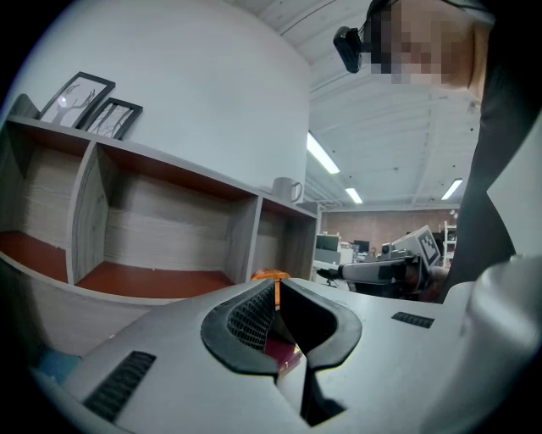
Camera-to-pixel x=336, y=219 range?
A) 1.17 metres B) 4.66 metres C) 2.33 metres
B
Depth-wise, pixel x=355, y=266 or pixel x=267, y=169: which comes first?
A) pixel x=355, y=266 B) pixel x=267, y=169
A
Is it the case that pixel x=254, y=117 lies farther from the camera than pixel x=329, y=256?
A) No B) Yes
A
